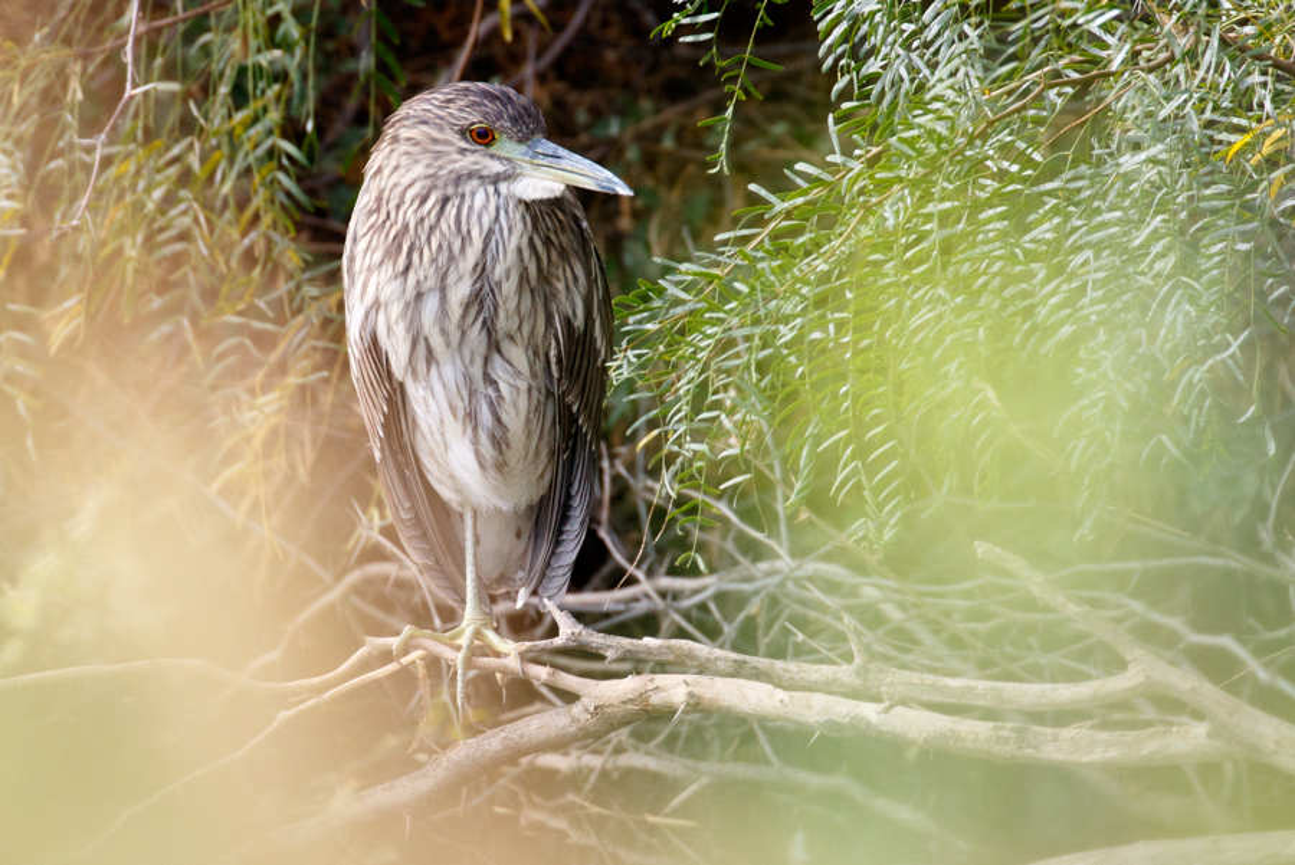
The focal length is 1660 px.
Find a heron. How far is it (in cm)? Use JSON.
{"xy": [481, 346], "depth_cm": 109.9}
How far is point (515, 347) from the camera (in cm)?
111.0
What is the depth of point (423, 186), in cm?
107.5
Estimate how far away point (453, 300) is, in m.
1.08
